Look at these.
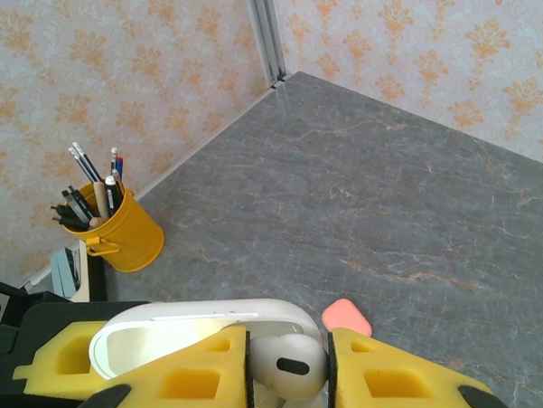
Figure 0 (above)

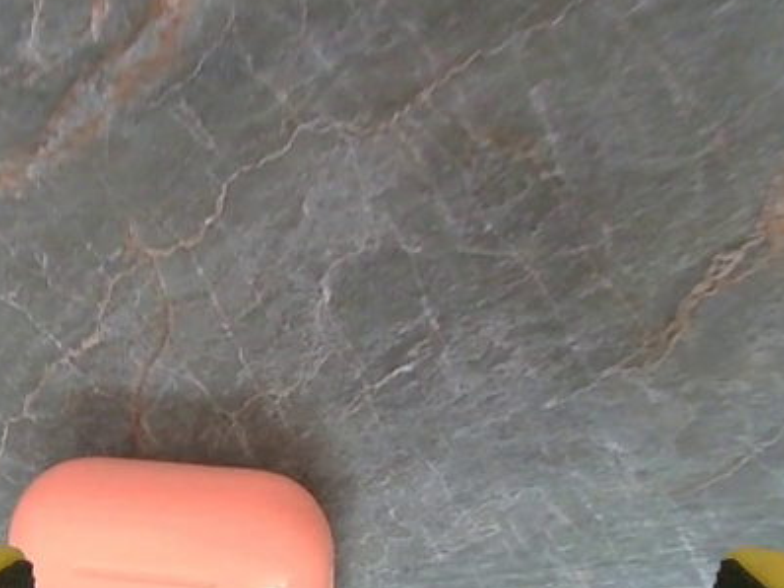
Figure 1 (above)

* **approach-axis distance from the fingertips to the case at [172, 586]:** 3 centimeters
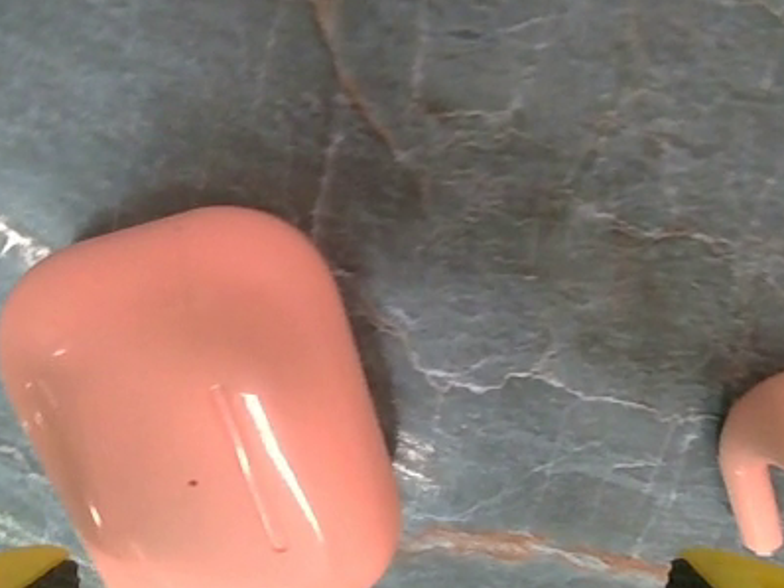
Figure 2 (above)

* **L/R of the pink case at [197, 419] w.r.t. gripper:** left
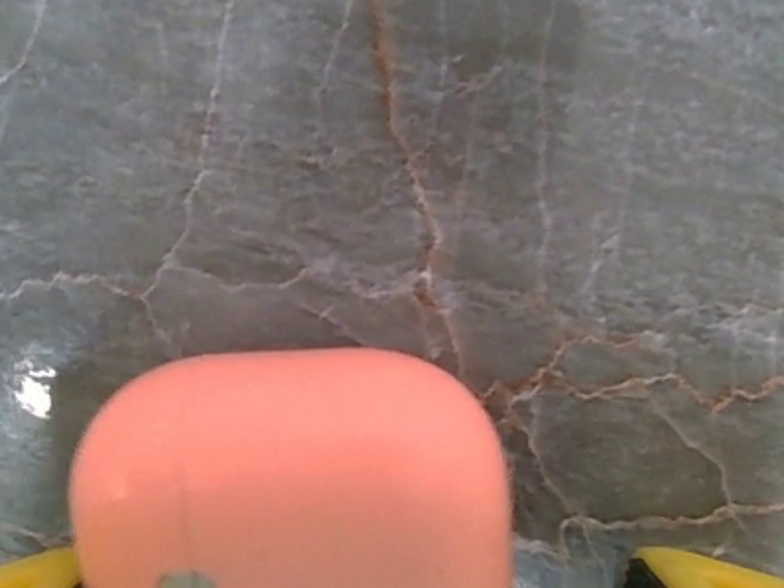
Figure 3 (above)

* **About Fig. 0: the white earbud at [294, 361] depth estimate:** 9 centimeters
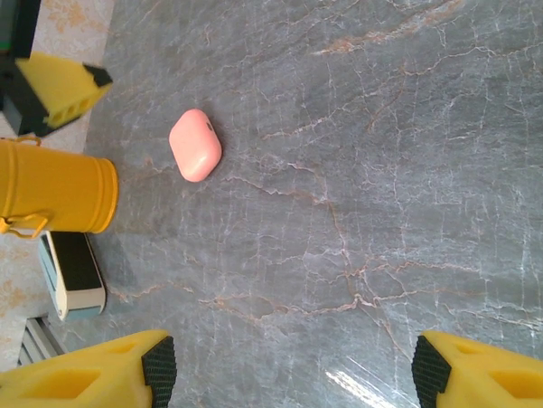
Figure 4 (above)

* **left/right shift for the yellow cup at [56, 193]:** left 24 centimeters
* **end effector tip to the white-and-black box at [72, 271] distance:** 39 centimeters
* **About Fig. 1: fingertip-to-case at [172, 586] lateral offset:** left 3 centimeters
